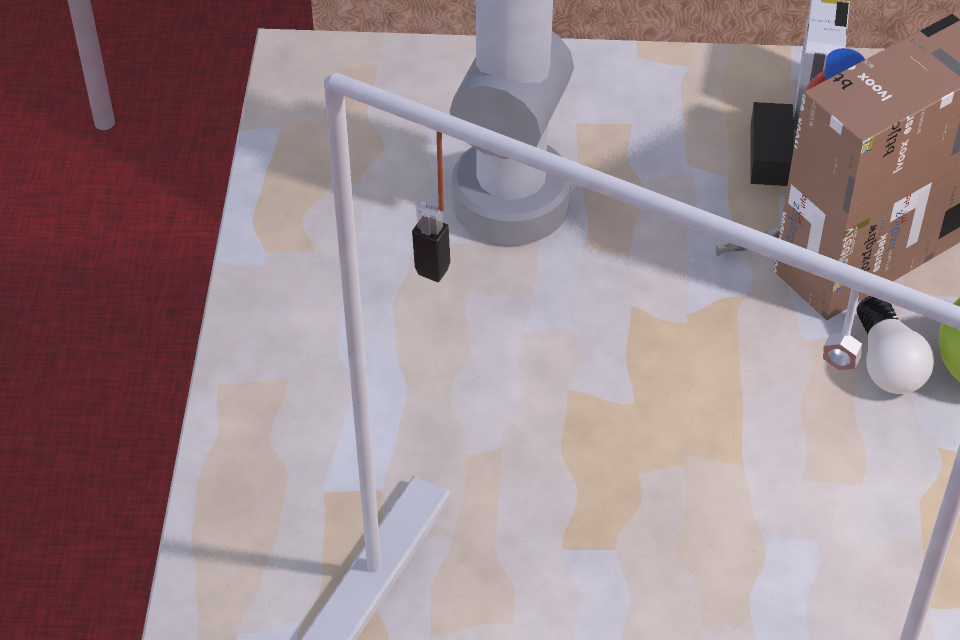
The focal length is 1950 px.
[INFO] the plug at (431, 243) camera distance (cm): 102
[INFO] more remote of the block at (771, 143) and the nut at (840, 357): block
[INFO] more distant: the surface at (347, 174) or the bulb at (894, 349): bulb at (894, 349)
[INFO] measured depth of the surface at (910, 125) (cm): 135
